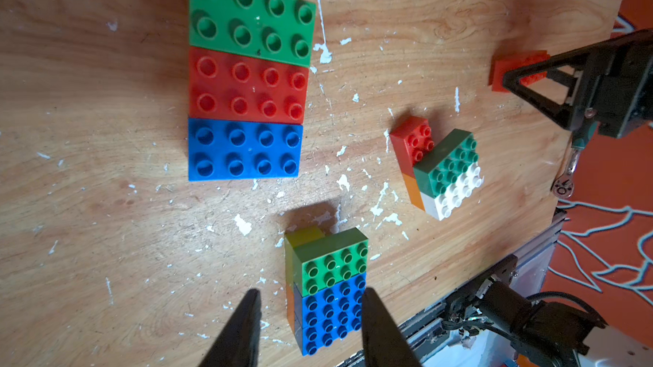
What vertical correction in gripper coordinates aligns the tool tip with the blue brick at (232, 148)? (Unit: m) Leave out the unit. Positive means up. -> 0.03
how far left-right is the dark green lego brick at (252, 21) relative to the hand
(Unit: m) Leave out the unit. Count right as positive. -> -0.03
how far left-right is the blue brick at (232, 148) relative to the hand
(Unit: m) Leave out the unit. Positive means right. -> -0.04
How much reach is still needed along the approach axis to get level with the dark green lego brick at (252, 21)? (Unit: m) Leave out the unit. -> 0.08
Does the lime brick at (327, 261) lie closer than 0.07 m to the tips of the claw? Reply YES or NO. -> NO.
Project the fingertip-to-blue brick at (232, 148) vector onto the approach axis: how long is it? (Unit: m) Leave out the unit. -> 0.06
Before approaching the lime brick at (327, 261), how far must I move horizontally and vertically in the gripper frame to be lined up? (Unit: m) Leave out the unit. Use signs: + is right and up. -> (0.01, -0.06)
